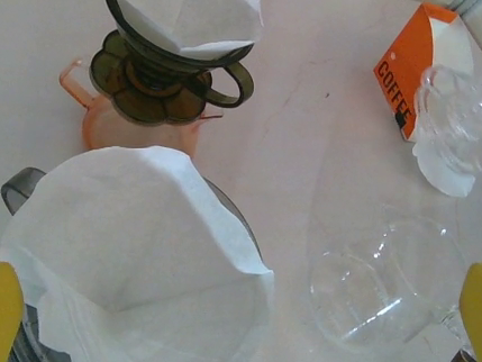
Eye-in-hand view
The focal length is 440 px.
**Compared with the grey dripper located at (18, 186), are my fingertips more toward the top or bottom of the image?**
Bottom

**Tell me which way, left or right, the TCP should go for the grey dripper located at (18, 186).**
Left

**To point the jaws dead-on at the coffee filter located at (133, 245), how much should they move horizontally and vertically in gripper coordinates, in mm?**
Left 49 mm; down 69 mm

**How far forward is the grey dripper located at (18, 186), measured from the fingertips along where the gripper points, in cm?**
8.1 cm

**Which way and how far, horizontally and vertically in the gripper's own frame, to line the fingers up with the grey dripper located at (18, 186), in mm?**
Left 91 mm; down 30 mm

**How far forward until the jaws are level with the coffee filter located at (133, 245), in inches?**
3.5 in

